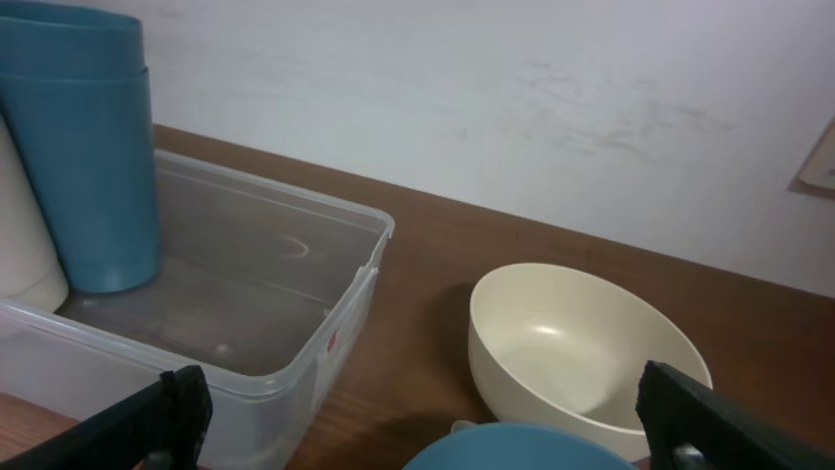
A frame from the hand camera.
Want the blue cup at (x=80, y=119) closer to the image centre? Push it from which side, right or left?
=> left
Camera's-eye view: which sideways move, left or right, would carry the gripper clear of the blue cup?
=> right
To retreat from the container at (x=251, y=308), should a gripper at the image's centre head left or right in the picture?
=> right
